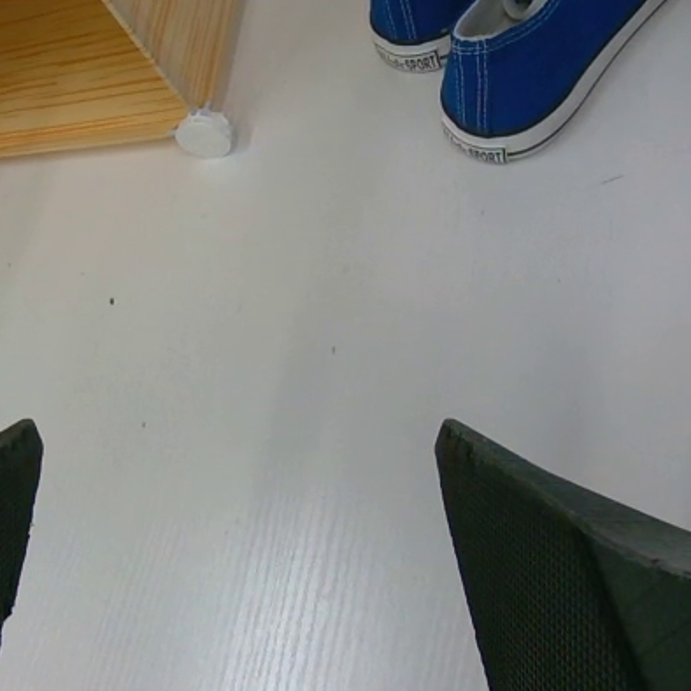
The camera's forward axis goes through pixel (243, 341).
Query: From the gripper's fingertips, what is the position of the blue sneaker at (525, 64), in cm? Axes: x forward, y right, z up.
Result: (17.3, 13.5, 15.3)
Query: What would the camera-frame (x forward, y right, z up) coordinates of the white round corner connector be, in cm, if you shifted the origin to the gripper's fingertips?
Result: (28.3, -2.2, 15.2)
